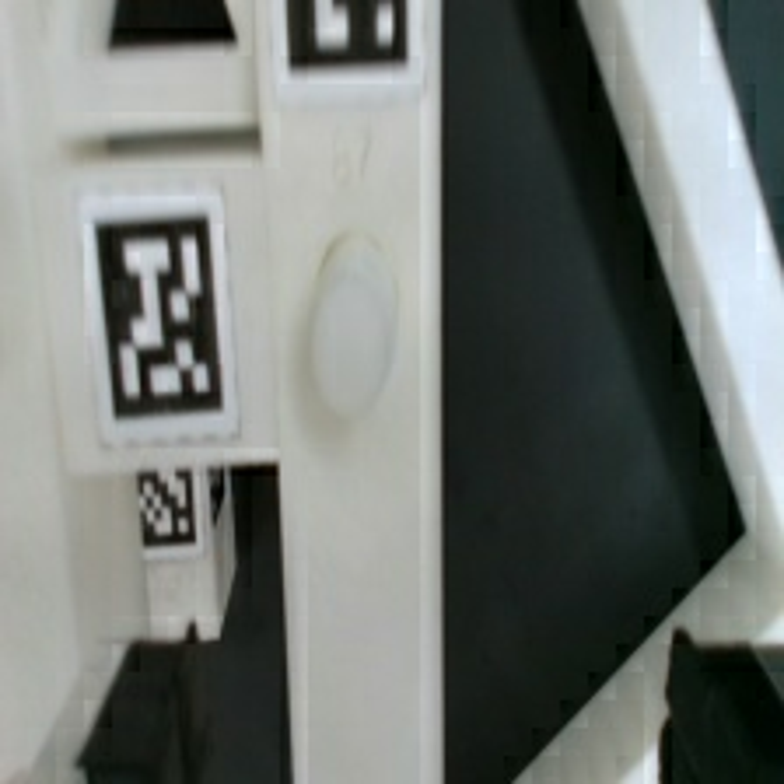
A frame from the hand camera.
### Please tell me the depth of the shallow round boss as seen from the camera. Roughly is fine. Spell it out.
Three inches.

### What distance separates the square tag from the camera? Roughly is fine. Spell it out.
Four inches.

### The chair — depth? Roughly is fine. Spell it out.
Four inches.

